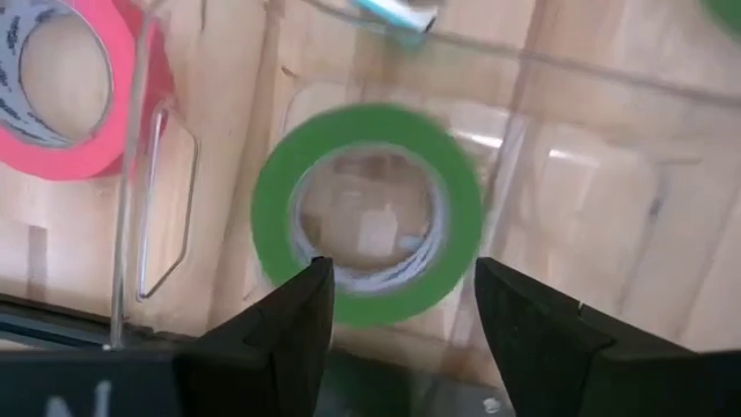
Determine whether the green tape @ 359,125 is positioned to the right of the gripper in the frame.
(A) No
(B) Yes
A
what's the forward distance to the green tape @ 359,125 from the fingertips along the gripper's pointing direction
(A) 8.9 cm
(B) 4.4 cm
A
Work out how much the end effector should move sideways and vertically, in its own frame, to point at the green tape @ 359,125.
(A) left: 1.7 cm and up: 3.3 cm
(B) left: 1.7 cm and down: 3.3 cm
A
